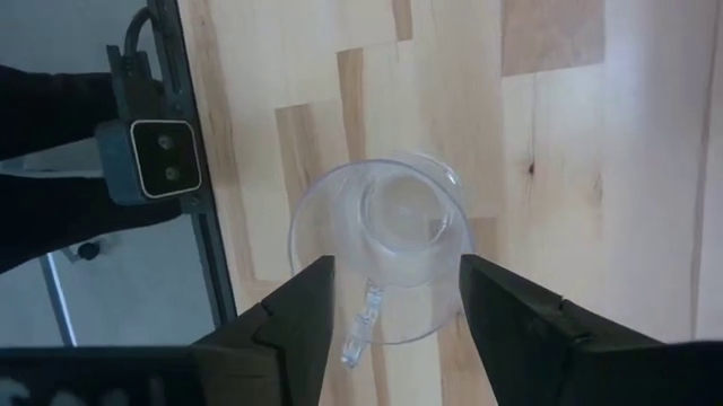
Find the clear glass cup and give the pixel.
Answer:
[380, 243]

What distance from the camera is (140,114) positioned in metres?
0.205

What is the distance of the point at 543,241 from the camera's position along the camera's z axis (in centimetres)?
19.9

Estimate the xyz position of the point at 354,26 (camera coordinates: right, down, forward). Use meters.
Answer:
(-0.005, -0.098, 0.201)

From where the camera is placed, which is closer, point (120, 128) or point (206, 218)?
point (120, 128)

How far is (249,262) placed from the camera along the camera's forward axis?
249mm

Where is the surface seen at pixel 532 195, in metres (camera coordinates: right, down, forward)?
(0.091, -0.005, 0.196)

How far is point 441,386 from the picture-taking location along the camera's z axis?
0.234 m

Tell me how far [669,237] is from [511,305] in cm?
16.4

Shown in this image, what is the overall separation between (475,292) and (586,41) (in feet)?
0.497

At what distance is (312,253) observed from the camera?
22.8cm

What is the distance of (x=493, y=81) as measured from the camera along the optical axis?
0.620ft

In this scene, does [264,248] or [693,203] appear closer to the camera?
[693,203]

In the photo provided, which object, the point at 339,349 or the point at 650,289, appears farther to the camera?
the point at 339,349

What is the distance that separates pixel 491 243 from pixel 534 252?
2.3 cm

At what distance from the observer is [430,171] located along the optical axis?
0.676ft

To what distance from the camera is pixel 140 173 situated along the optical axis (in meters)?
0.194

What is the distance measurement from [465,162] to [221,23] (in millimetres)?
167
